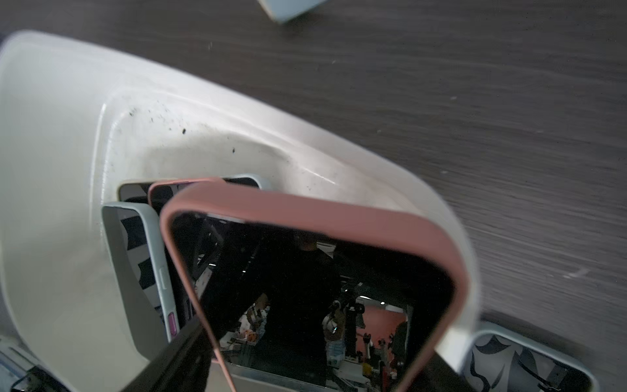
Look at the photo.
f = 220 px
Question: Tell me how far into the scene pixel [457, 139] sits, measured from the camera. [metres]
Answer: roughly 0.150 m

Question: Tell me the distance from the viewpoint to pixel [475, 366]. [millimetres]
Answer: roughly 164 mm

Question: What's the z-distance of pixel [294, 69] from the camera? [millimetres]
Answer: roughly 175 mm

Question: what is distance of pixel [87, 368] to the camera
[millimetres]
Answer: roughly 216 mm

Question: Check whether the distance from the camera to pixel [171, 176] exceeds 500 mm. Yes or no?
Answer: no

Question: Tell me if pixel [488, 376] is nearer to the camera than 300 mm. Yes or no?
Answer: yes

